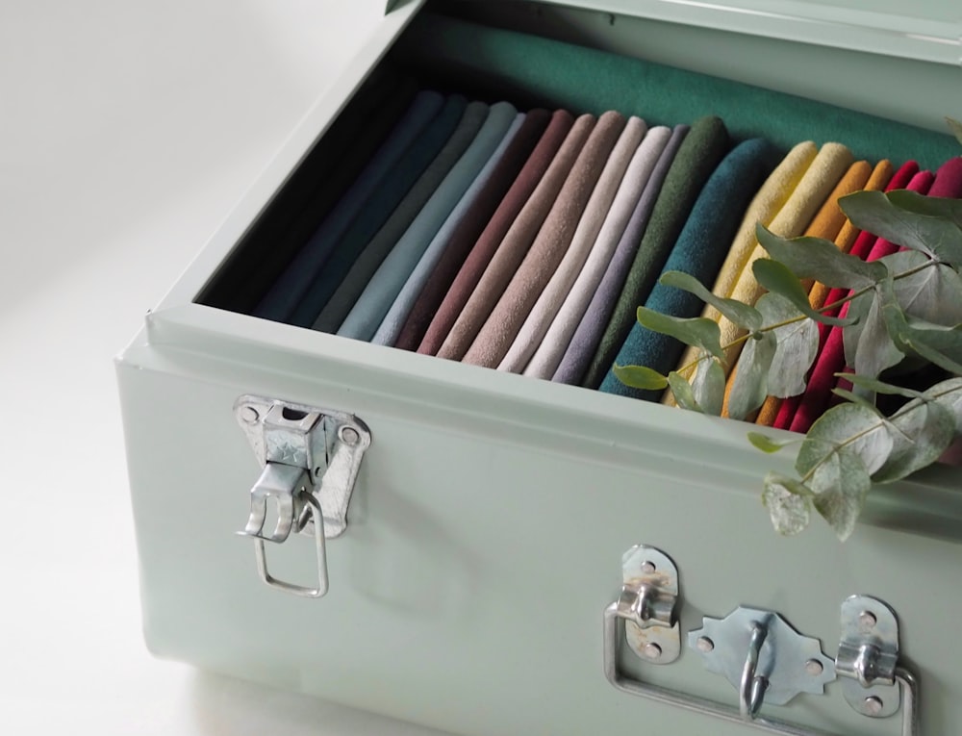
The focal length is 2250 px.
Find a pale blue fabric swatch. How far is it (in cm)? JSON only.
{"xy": [424, 227], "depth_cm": 102.7}
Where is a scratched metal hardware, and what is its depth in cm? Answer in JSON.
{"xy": [299, 476], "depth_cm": 89.5}
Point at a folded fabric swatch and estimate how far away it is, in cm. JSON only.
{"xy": [660, 235], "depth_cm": 100.7}
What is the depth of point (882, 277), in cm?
85.4
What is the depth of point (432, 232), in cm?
102.8
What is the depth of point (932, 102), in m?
1.076
